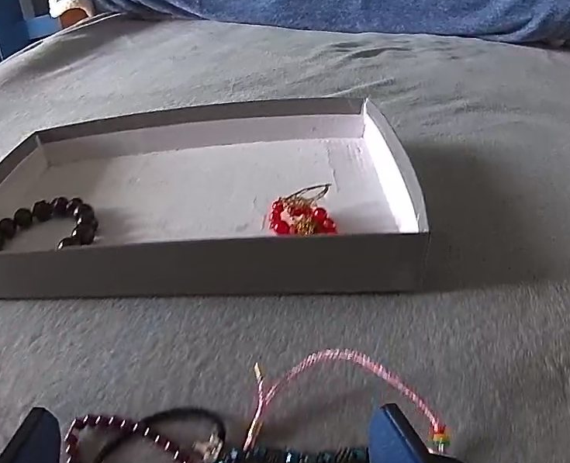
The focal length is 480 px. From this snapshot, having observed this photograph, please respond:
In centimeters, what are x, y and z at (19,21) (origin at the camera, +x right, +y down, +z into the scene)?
(-109.3, -95.6, 169.5)

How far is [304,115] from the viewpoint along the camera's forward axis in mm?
380

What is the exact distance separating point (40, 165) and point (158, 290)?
0.742 feet

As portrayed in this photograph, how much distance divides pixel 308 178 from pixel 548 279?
176 millimetres

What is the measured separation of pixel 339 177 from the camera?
1.105 feet

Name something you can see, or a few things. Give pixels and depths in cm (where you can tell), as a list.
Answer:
- pink cord (339, 354)
- grey tray (184, 276): 23.3 cm
- black bead bracelet (41, 213)

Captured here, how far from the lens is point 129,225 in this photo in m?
0.303

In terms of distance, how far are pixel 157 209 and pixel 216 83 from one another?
29.5 centimetres

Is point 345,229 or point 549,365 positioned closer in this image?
point 549,365

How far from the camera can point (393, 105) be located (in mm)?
481

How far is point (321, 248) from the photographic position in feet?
0.732

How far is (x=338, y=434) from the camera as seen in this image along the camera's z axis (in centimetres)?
17.5

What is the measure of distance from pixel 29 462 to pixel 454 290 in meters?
0.216

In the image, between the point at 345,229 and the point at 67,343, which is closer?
the point at 67,343

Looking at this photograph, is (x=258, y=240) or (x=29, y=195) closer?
(x=258, y=240)

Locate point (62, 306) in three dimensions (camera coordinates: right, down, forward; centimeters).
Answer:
(-12.2, 4.0, 24.1)

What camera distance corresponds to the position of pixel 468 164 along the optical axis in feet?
1.198

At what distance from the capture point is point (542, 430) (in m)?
0.168
